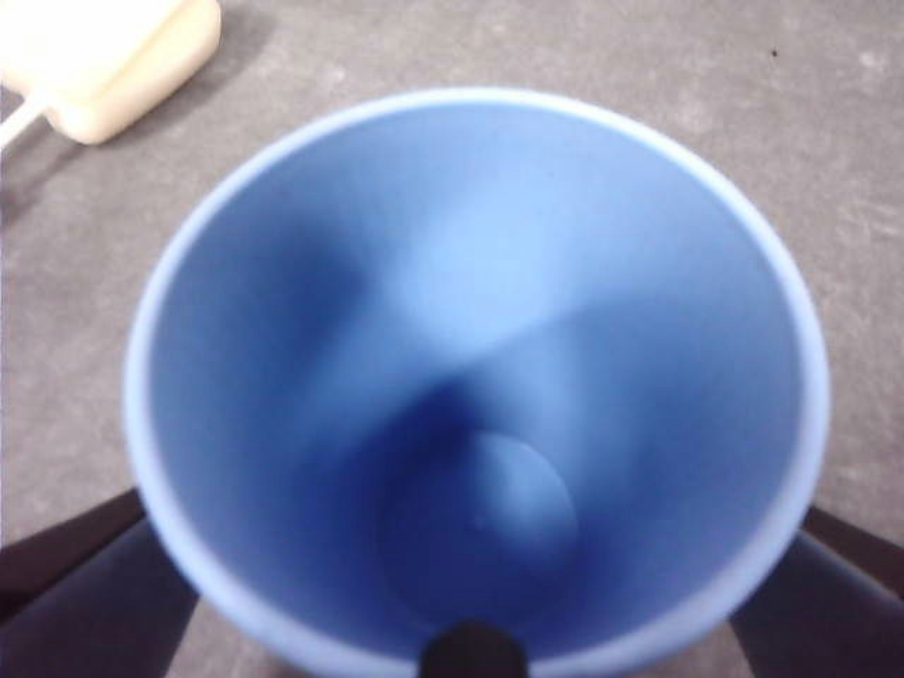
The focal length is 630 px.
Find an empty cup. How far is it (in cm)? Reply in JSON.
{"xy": [468, 366], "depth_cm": 14.3}
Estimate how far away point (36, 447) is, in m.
0.184
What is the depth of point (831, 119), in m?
0.251
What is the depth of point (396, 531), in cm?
9.2
